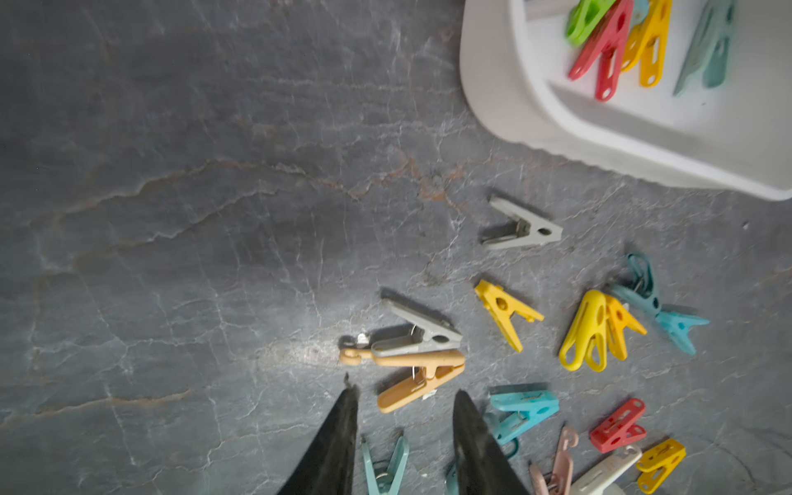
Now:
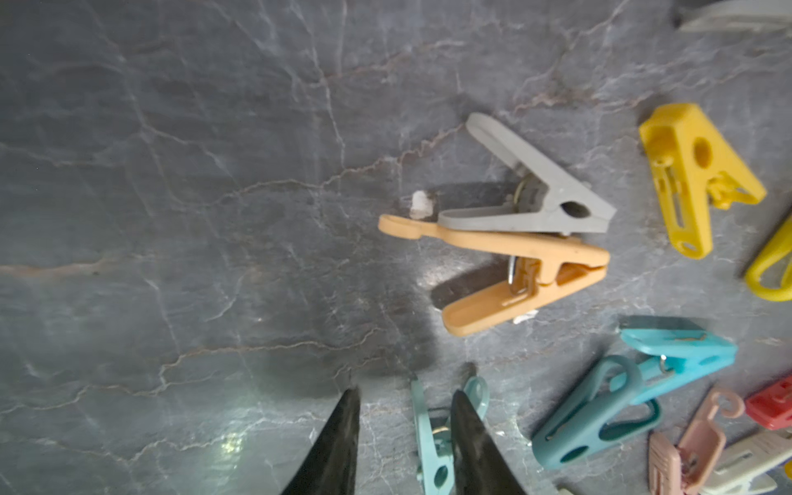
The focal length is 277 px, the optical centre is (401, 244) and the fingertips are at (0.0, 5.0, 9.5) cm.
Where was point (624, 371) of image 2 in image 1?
[493, 423]
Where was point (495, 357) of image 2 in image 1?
[414, 422]
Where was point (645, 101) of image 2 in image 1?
[475, 276]
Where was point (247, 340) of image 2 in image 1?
[262, 428]
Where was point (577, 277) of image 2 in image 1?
[448, 372]
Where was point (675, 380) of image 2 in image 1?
[525, 426]
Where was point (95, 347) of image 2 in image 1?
[173, 442]
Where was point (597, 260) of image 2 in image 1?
[457, 363]
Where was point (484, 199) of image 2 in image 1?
[396, 332]
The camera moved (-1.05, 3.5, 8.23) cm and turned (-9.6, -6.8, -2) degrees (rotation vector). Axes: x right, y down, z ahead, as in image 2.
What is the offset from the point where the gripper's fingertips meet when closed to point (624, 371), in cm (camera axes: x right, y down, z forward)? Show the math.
Same point in image 1: (493, 423)
Lens distortion: small
Corrected for the turn = (493, 423) rotated by (9.6, 6.8, 2) degrees = (516, 373)
Disparity in x = 516 - 624 = -108 px
Pixels from centre = 516 - 401 = 115 px
Depth = (focal length * move right - pixels from centre * move ahead) / disparity = (277 * (-1.05) - 115 * 8.23) / (-108) = (-290.85 - 946.45) / (-108) = -1237.3 / (-108) = 11.5 cm
Right of the camera ~ 9.3 cm
Down from the camera ~ 4.9 cm
Offset = (right, down, depth) - fingertips = (9.3, 4.9, 11.5) - (0.0, 5.0, 9.5) = (9.3, -0.1, 2.0) cm
Would the fingertips close on that exact spot? no
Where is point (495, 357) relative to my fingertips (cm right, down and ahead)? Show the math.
Same point in image 1: (414, 422)
Lens distortion: small
Corrected for the turn = (414, 422) rotated by (9.6, 6.8, 2) degrees = (440, 365)
Disparity in x = 440 - 495 = -55 px
Pixels from centre = 440 - 401 = 39 px
Depth = (focal length * move right - pixels from centre * move ahead) / disparity = (277 * (-1.05) - 39 * 8.23) / (-55) = (-290.85 - 320.97) / (-55) = -611.82 / (-55) = 11.1 cm
Right of the camera ~ 3.7 cm
Down from the camera ~ 4.2 cm
Offset = (right, down, depth) - fingertips = (3.7, 4.2, 11.1) - (0.0, 5.0, 9.5) = (3.7, -0.8, 1.6) cm
Would the fingertips close on that exact spot? no
